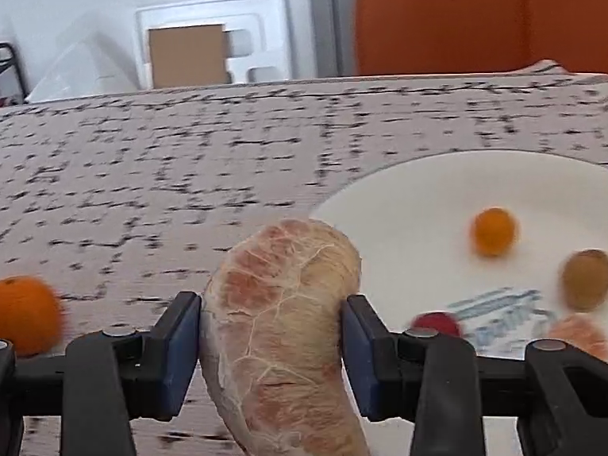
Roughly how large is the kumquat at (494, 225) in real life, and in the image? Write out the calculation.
Real span ≈ 2.6 cm
Edge pixels: (494, 207), (494, 259)
Span in pixels = 259 - 207 = 52 px
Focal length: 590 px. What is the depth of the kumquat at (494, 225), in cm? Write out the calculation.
Distance = focal length × real span / span in pixels = 590 × 2.6 / 52 = 29.5 cm
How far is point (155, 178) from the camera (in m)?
0.401
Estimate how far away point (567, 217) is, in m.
0.278
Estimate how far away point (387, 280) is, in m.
0.276
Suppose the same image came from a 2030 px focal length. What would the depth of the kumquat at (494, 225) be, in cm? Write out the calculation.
Distance = focal length × real span / span in pixels = 2030 × 2.6 / 52 = 101.5 cm
